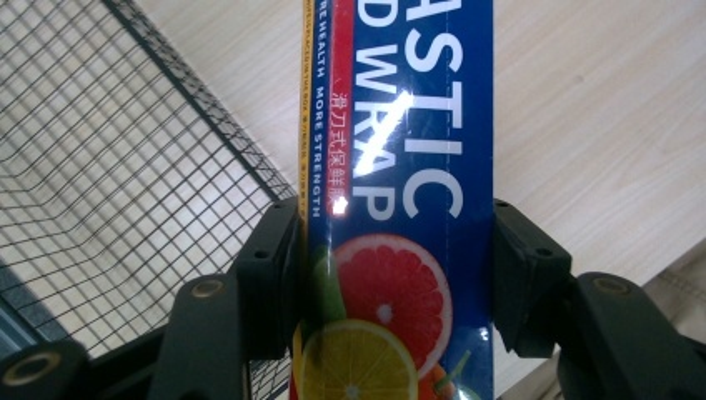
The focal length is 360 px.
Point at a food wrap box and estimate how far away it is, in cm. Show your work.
Position in the image: (390, 342)
Opposite edges: (300, 199), (492, 199)
Span in the image = 492 - 300 = 192 px
Physical span ~ 4.6 cm
Distance = focal length * physical span / span in the image = 360 * 4.6 / 192 = 8.6 cm
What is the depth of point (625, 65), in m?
0.253
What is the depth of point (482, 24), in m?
0.089
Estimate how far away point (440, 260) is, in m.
0.084
